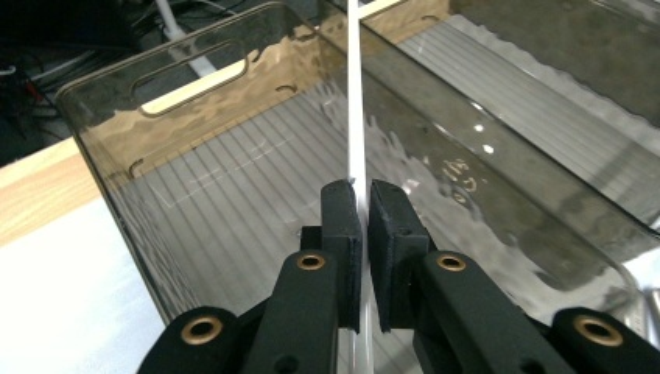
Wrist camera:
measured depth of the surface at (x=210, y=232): 9 in
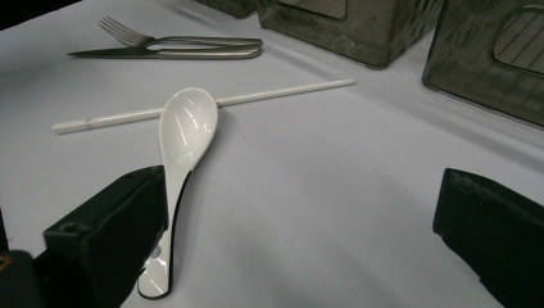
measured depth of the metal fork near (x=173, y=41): 12 in
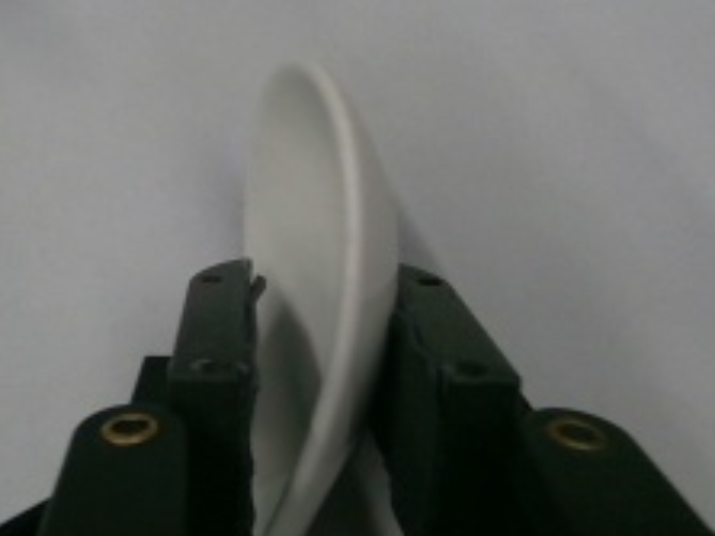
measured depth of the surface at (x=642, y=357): 5 in
